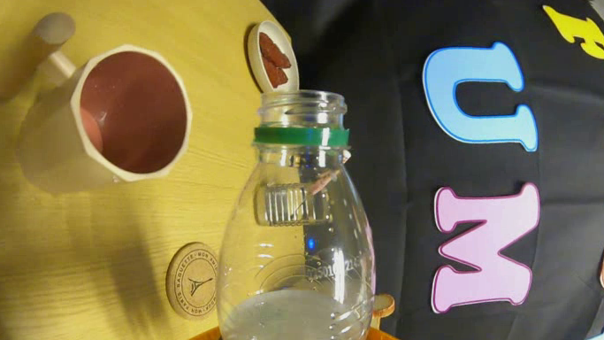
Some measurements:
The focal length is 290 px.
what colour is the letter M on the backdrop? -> Light pink
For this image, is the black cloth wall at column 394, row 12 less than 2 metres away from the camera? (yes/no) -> Yes.
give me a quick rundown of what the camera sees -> A clear plastic bottle with no cap is up close at the bottom of the view, over a yellowish wooden tabletop. A mug, a round coaster and a small dish holding some reddish-brown pieces are on the table. Next to it is black fabric with big colourful letters on it, and the whole view is turned sideways.
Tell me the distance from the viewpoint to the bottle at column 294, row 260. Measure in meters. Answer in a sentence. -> The distance between the lens and the bottle at column 294, row 260 is 0.088 metres.
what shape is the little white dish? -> It's an elongated oval.
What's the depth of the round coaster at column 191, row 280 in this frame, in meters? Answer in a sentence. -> The round coaster at column 191, row 280 is at a depth of 0.255 metres.
